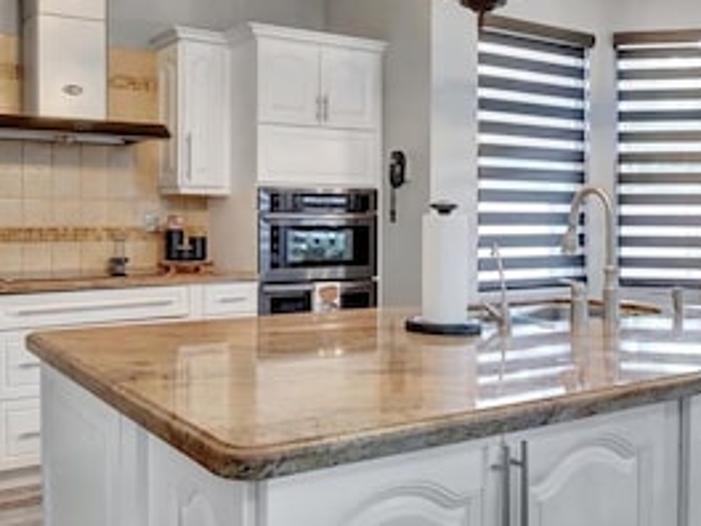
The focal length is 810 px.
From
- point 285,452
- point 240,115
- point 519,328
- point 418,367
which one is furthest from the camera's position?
point 240,115

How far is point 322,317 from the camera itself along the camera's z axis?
7.94 feet

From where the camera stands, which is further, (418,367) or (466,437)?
(418,367)

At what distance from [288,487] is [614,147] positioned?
490cm

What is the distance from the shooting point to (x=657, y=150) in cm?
553

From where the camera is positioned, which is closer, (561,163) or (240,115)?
(240,115)

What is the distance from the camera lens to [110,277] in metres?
4.04

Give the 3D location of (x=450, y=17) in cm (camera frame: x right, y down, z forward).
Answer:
(52, -131, 433)

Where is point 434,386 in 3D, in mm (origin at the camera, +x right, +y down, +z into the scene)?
(146, 222, 1484)

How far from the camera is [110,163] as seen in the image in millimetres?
4327

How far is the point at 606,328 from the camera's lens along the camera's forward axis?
90.2 inches

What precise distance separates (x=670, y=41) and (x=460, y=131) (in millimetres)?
1938

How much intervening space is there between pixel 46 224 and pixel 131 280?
2.25ft

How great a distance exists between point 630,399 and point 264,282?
2900mm

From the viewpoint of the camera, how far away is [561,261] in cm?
533

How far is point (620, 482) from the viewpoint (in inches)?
62.8

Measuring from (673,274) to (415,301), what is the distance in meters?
2.04

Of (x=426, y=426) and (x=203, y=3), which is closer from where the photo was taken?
(x=426, y=426)

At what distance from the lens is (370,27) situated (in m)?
4.68

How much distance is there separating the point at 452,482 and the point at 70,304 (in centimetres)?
270

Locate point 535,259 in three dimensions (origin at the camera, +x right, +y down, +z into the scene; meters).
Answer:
(1.14, -0.03, 5.21)

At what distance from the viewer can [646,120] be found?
5.55m

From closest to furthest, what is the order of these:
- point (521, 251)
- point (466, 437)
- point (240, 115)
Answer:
point (466, 437)
point (240, 115)
point (521, 251)
